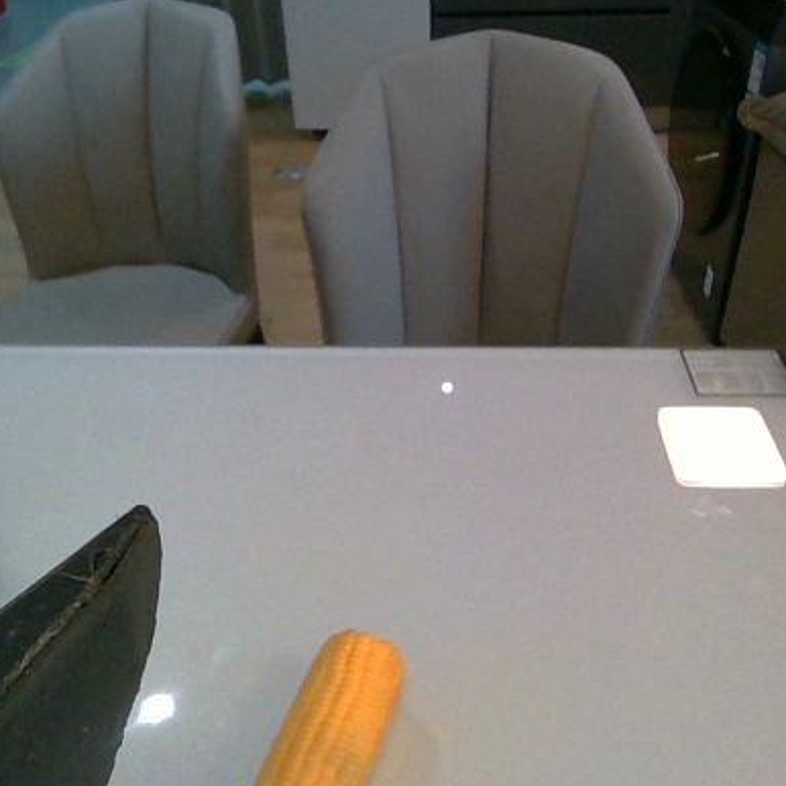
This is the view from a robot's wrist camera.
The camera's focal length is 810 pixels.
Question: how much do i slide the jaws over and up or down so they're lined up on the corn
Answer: Left by 56mm and down by 277mm

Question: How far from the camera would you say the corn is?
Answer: 376mm

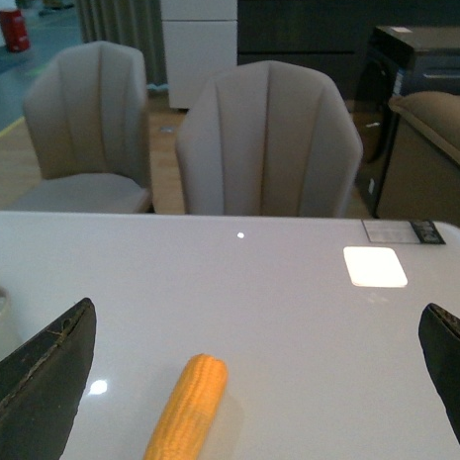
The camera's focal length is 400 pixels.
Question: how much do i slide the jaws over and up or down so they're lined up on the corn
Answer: Left by 50mm and down by 274mm

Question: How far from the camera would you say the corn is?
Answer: 358mm

